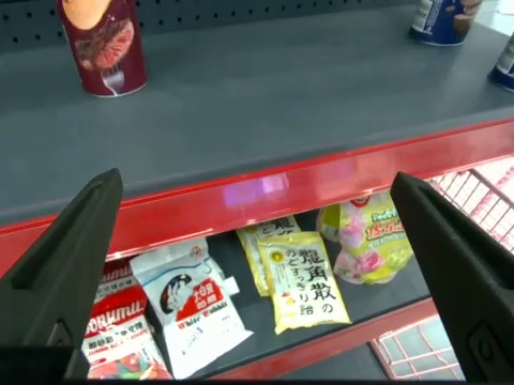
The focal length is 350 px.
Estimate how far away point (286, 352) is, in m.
0.59
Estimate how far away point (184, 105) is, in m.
0.33
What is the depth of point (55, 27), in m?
0.42
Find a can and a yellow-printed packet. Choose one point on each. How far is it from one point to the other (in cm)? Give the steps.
Can: at (99, 20), depth: about 29.1 cm
Yellow-printed packet: at (301, 281), depth: about 64.1 cm
Difference across the image: about 38.1 cm
Depth difference = 64.1 - 29.1 = 35.0 cm
Total distance = sqrt(difference across the image^2 + depth difference^2) = sqrt(38.1^2 + 35.0^2) = 51.7 cm
